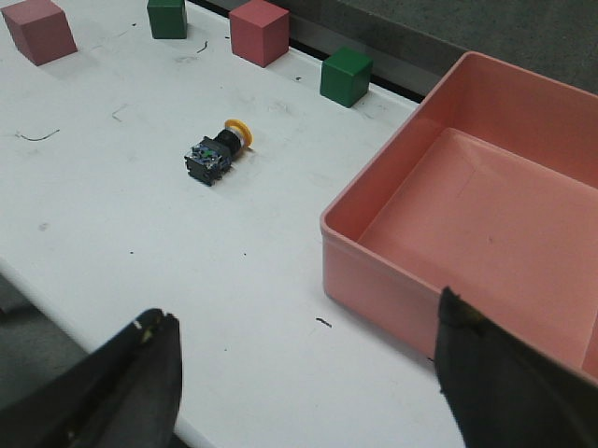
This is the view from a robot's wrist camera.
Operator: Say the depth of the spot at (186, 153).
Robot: 54.1 centimetres
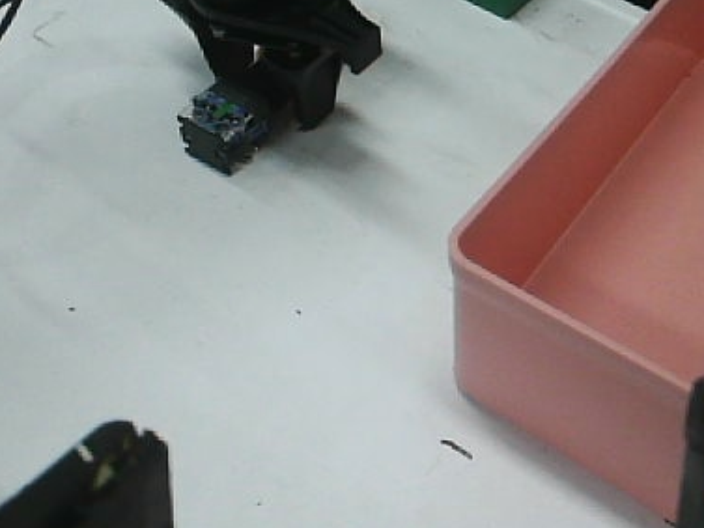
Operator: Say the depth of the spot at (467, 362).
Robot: 39.8 centimetres
